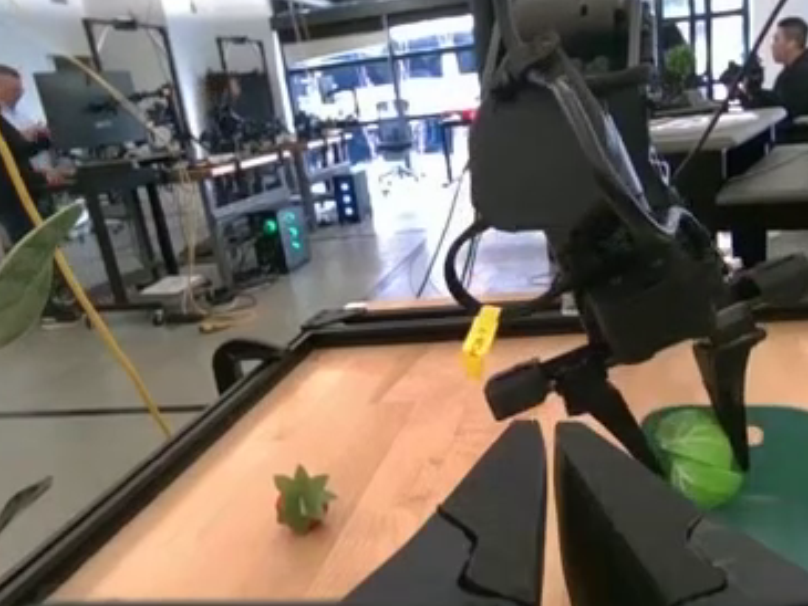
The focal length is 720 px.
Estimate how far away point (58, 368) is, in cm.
374.7
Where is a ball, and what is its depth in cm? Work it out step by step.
Location: (698, 456)
Endpoints: (672, 408), (721, 505)
Size in the image = √((721 − 672)² + (505 − 408)²) = 109 px
Actual size ≈ 5.6 cm
Depth = focal length × actual size ÷ size in the image = 720 × 5.6 ÷ 109 = 37.0 cm
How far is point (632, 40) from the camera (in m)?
0.349
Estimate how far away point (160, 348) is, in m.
3.822
